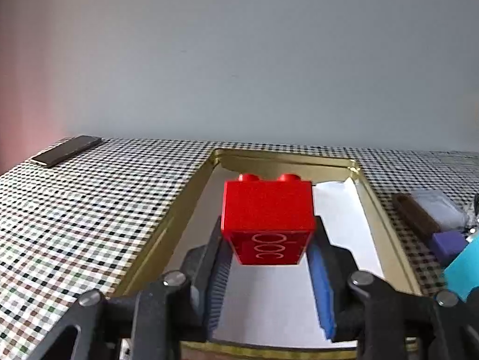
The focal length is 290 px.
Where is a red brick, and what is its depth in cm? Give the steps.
Location: (268, 219)
Opposite edges: (221, 220), (315, 220)
Size in pixels = 315 - 221 = 94 px
Real size ~ 3.1 cm
Distance = focal length * real size / size in pixels = 290 * 3.1 / 94 = 9.6 cm
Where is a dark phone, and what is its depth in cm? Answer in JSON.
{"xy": [66, 151], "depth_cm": 45.2}
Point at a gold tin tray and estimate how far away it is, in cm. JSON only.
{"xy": [389, 244], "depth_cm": 22.1}
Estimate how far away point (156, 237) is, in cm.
20.6
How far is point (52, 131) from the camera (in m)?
0.583
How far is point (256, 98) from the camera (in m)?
0.566
